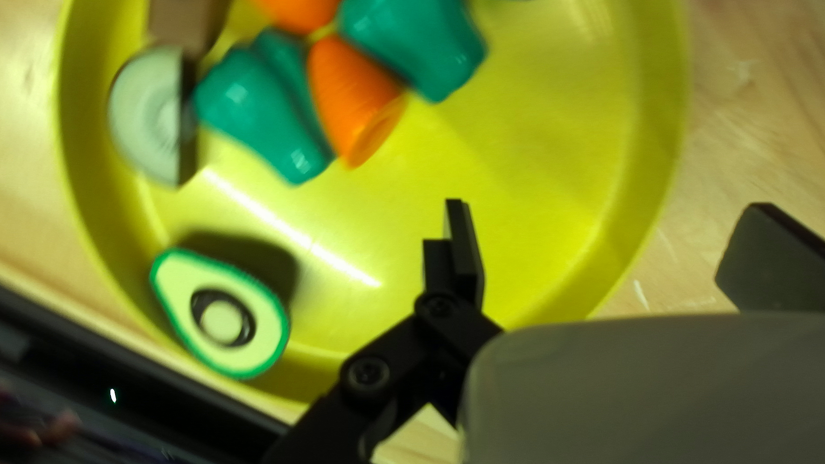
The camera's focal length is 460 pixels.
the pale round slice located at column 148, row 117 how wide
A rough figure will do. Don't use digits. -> Twenty-six millimetres.
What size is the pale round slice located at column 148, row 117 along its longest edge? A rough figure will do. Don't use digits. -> Forty-six millimetres.
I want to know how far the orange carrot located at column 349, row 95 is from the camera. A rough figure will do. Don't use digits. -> One hundred sixty-six millimetres.
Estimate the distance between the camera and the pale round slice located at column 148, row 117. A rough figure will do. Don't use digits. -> One hundred sixty-eight millimetres.
